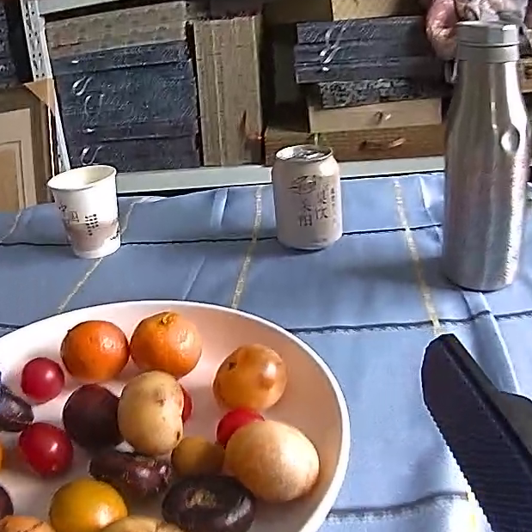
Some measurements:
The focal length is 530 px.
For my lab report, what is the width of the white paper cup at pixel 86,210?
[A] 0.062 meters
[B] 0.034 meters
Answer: [A] 0.062 meters
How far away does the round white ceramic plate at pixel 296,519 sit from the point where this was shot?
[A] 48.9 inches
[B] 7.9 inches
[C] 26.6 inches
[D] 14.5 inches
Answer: [B] 7.9 inches
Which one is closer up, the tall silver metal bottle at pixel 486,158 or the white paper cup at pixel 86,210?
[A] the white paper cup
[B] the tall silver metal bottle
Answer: [B] the tall silver metal bottle
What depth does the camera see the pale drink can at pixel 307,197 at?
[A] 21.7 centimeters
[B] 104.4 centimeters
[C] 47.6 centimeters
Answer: [C] 47.6 centimeters
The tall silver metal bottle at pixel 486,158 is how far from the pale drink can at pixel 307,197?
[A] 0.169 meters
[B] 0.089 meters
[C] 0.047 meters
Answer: [A] 0.169 meters
